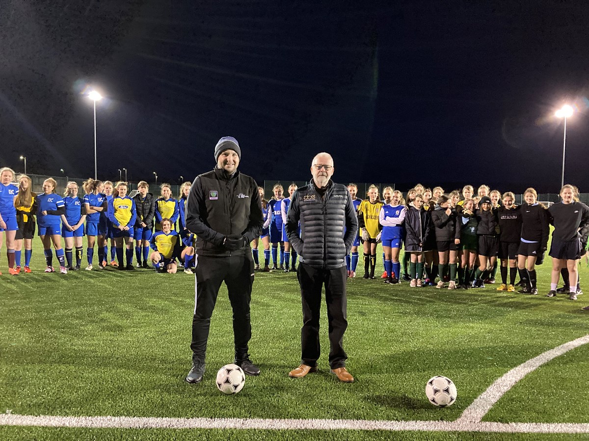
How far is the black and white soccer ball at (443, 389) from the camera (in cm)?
317.8
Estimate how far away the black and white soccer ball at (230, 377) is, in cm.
333.4
